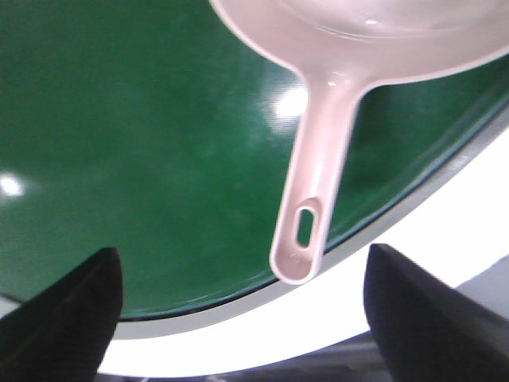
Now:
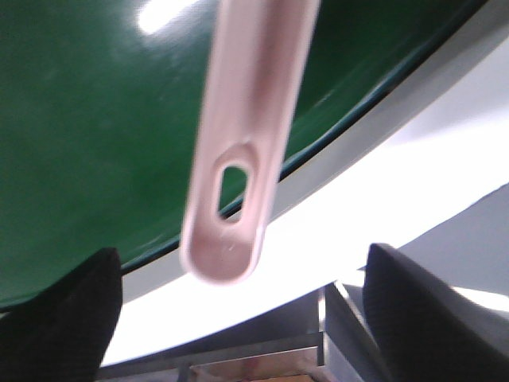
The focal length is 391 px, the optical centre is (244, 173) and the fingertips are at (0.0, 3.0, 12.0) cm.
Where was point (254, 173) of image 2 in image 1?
[318, 215]
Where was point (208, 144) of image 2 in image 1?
[291, 192]
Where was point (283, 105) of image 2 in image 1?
[330, 177]
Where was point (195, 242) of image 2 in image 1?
[280, 252]
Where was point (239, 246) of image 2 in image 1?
[305, 261]
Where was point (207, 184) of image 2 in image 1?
[289, 216]
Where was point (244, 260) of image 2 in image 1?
[307, 270]
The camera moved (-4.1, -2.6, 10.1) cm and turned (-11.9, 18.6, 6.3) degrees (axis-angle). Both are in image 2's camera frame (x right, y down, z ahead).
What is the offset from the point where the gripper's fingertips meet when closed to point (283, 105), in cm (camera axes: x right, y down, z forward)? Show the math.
In image 1: (330, 177)
Lens distortion: small
With the camera's turn undone = (330, 177) rotated by (11.9, -18.6, -6.3) degrees = (197, 92)
Disparity in x = 197 - 283 = -86 px
Pixels from centre = 197 - 244 = -47 px
Depth = (focal length × move right - pixels from centre × move ahead) / disparity = (391 × (-4.1) - (-47) × 10.1) / (-86) = (-1603.1 - (-474.7)) / (-86) = -1128.4 / (-86) = 13.1 cm
Right of the camera = (x - centre x) × depth / focal length = (283 - 244) × 13.1 / 391 = 1.3 cm
Down from the camera = (y - centre y) × depth / focal length = (105 - 173) × 13.1 / 391 = -2.3 cm
Offset = (right, down, depth) - fingertips = (1.3, -2.3, 13.1) - (0.0, 3.0, 12.0) = (1.3, -5.3, 1.1) cm
Is that point where the fingertips would close? no
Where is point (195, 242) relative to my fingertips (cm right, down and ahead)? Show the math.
In image 1: (280, 252)
Lens distortion: small
With the camera's turn undone = (280, 252) rotated by (11.9, -18.6, -6.3) degrees = (156, 173)
Disparity in y = 173 - 242 = -69 px
Pixels from centre = 173 - 173 = 0 px
Depth = (focal length × move down - pixels from centre × move ahead) / disparity = (391 × (-2.6) - 0 × 10.1) / (-69) = (-1016.6 - 0) / (-69) = -1016.6 / (-69) = 14.7 cm
Right of the camera = (x - centre x) × depth / focal length = (195 - 244) × 14.7 / 391 = -1.8 cm
Down from the camera = (y - centre y) × depth / focal length = (242 - 173) × 14.7 / 391 = 2.6 cm
Offset = (right, down, depth) - fingertips = (-1.8, 2.6, 14.7) - (0.0, 3.0, 12.0) = (-1.8, -0.4, 2.7) cm
Is that point where the fingertips would close? no
